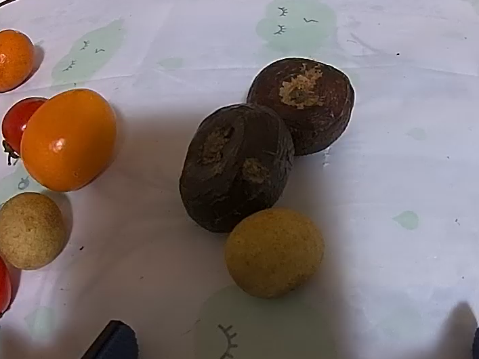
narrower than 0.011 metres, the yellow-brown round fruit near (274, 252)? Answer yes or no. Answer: No.
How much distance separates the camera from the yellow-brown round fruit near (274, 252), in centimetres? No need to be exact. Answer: Approx. 11 centimetres.
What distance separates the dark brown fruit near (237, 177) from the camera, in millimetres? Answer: Approx. 119 millimetres.
